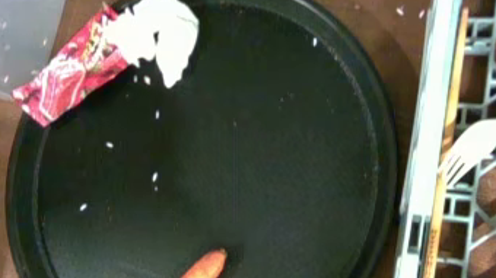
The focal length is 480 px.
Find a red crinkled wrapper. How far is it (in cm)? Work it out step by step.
Position in the image: (86, 64)
Edges: (31, 115), (107, 43)
Size in the image = √((107 - 31)² + (115 - 43)²) = 105 px
Physical size ≈ 10.0 cm
Distance = focal length · physical size / size in the image = 480 · 10.0 / 105 = 45.7 cm
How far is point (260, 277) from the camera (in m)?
0.39
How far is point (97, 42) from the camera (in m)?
0.44
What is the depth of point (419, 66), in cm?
37.8
